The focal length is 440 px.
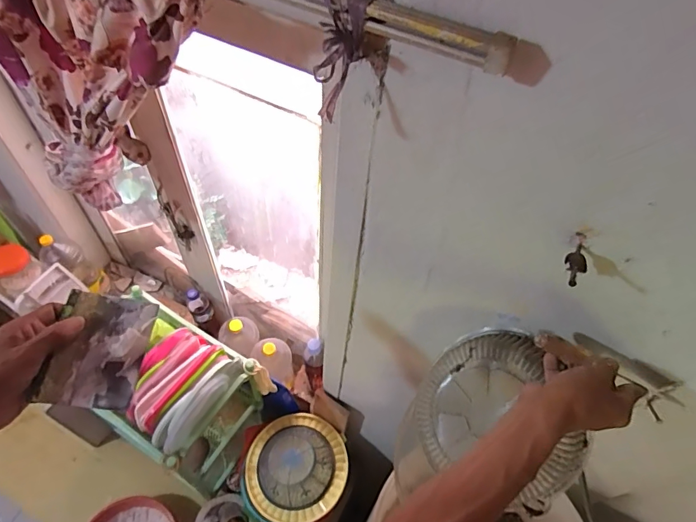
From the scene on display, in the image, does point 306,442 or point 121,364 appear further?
point 306,442

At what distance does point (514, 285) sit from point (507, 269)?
26mm

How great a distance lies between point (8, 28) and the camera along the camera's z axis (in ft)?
1.908

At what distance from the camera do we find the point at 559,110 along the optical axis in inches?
13.97

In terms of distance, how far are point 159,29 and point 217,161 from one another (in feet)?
1.227

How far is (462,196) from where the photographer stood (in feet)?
1.530

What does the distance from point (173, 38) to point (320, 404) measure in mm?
903

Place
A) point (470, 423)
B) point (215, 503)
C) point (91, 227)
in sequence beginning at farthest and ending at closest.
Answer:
1. point (91, 227)
2. point (215, 503)
3. point (470, 423)

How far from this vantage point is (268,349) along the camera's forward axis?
1098 mm

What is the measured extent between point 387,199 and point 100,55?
0.383m

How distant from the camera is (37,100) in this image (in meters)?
0.721

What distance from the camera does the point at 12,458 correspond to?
1.305 metres

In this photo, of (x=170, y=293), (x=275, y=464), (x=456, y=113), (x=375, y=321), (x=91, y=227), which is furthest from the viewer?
(x=170, y=293)

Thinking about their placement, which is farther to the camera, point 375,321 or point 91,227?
point 91,227

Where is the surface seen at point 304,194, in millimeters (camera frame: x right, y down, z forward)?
(-74, -113, 745)

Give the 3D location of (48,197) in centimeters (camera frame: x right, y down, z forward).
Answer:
(-86.0, -18.3, 126.3)

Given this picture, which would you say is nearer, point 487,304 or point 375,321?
point 487,304

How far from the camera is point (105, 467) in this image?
1346 millimetres

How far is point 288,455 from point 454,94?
94.2cm

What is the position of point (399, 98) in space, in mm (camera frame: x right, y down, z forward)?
(50, -157, 419)

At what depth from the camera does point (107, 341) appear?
1.511ft

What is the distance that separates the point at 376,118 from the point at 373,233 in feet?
0.577

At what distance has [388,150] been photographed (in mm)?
470
